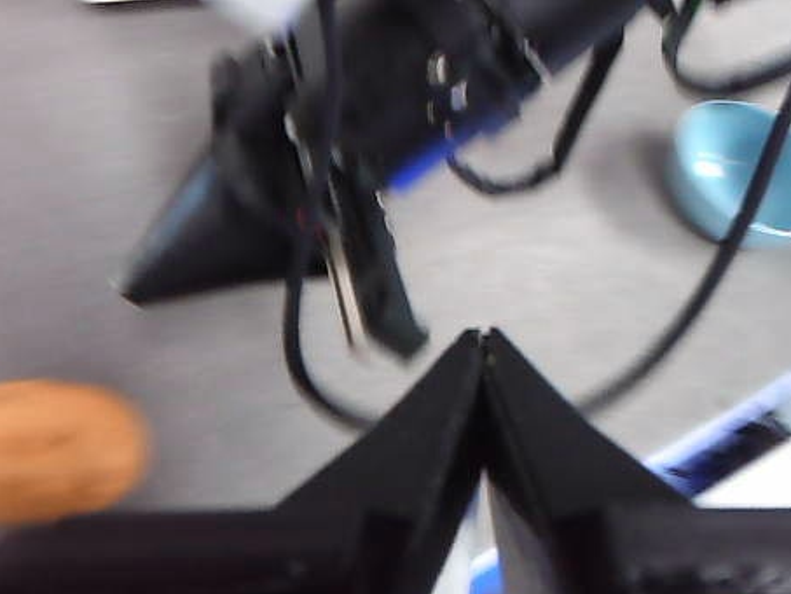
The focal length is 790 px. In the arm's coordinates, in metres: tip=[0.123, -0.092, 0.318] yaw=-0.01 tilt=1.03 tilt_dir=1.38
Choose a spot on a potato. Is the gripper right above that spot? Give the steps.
Potato: at (25, 446)
Spot straight below the gripper: below the picture
Offset right in the picture ≈ -0.131 m
Offset up in the picture ≈ 0.075 m
Picture right, in the arm's axes = (cos(yaw), sin(yaw)) = (cos(-0.01), sin(-0.01)) = (1.000, -0.010)
Picture up, in the arm's axes = (-sin(yaw), cos(yaw)) = (0.010, 1.000)
Move = offset right × picture right + offset up × picture up = -0.131 × (1.000, -0.010) + 0.075 × (0.010, 1.000) = (-0.130, 0.076) m
Goal = tip + move = (0.123, -0.092) + (-0.130, 0.076) = (-0.007, -0.016) m
Length of the move = √((-0.130)² + 0.076²) = 0.151 m
Lined up (within 0.02 m)? 0.151 ≥ 0.02, so no
